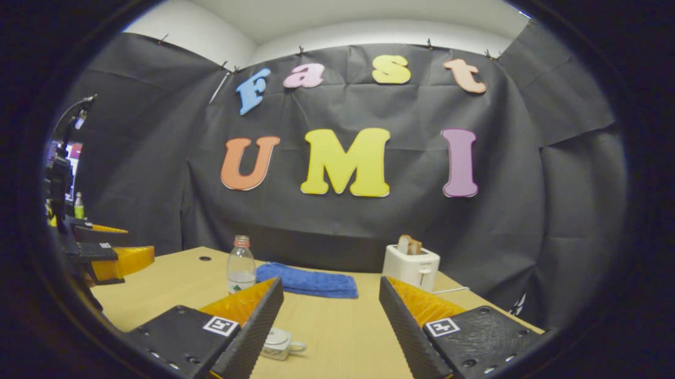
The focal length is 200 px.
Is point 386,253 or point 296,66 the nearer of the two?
point 386,253

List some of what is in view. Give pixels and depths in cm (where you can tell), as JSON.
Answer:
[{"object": "bottle", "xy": [241, 268], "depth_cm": 34.4}, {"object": "small white teapot", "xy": [279, 342]}]

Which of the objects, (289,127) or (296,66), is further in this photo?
(296,66)

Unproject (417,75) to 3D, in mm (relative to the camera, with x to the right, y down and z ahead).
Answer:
(394, -633, 748)

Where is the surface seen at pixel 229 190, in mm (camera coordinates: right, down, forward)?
(-505, 2, 820)

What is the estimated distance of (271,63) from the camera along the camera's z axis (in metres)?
0.991

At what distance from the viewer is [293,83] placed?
0.907 meters

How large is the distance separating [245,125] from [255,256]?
2.447ft

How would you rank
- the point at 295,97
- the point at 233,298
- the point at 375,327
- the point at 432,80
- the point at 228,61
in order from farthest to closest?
1. the point at 228,61
2. the point at 295,97
3. the point at 432,80
4. the point at 375,327
5. the point at 233,298

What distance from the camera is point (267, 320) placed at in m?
0.090

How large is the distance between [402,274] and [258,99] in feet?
3.755

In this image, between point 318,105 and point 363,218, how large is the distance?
23.97 inches

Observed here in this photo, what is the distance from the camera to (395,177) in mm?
706

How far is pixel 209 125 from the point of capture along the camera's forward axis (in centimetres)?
93.9

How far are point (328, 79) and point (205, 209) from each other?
38.59 inches

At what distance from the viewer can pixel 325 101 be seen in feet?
2.741

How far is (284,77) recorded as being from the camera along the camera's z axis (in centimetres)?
93.4

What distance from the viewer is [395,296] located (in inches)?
4.17
